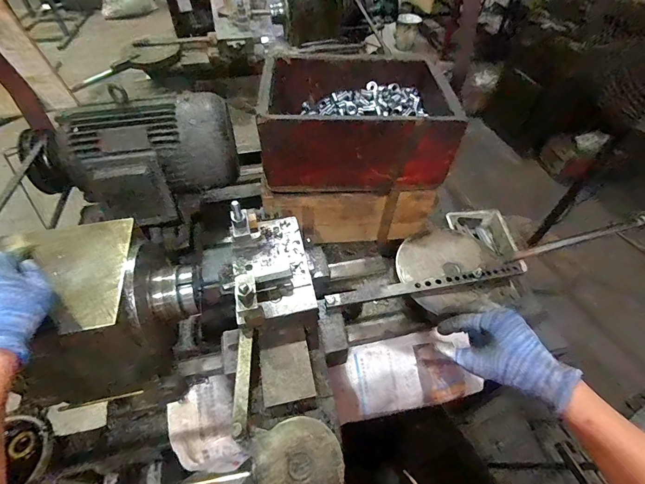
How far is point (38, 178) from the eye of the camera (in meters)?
0.636

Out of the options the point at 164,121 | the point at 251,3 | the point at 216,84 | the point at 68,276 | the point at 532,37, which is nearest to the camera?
the point at 68,276

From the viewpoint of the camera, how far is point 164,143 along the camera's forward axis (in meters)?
0.624

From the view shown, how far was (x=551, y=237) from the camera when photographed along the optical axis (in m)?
1.731

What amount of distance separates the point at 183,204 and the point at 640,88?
1.998m

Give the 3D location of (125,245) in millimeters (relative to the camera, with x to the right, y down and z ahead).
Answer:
(-242, 5, 414)

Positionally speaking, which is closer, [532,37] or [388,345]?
[388,345]

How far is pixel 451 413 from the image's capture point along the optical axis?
1.234 meters

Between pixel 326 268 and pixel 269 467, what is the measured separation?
300mm

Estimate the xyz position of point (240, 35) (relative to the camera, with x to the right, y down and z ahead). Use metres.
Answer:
(-0.260, -0.652, 1.070)

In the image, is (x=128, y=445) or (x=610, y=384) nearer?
(x=128, y=445)

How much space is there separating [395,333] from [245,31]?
42.04 inches

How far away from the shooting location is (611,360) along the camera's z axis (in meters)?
1.398

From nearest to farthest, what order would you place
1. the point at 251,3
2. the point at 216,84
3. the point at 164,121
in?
the point at 164,121 → the point at 216,84 → the point at 251,3

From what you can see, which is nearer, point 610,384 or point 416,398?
point 416,398

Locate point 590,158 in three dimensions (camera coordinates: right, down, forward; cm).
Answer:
(158.3, -49.4, 199.2)

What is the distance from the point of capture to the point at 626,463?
0.321m

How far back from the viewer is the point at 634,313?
150.1cm

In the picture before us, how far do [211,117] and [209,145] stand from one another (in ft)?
0.169

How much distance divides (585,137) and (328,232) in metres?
2.026

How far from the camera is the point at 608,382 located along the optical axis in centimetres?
137.9

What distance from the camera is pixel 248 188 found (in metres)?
0.929

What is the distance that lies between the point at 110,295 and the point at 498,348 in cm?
42.8
